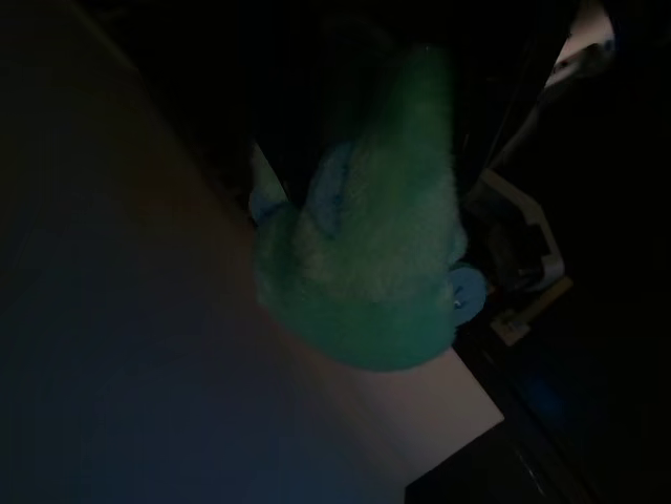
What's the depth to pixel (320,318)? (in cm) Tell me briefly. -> About 9.1 cm from the camera.
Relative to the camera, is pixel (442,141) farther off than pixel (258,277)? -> No.
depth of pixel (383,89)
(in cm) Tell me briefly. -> Close to 7.0 cm.
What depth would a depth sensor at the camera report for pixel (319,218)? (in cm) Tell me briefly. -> The depth is 7.9 cm.
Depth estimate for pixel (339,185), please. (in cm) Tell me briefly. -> 7.6 cm, roughly.
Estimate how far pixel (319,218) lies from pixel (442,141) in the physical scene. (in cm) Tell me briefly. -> 2.6 cm or so.
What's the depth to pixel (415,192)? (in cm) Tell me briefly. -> About 7.2 cm from the camera.
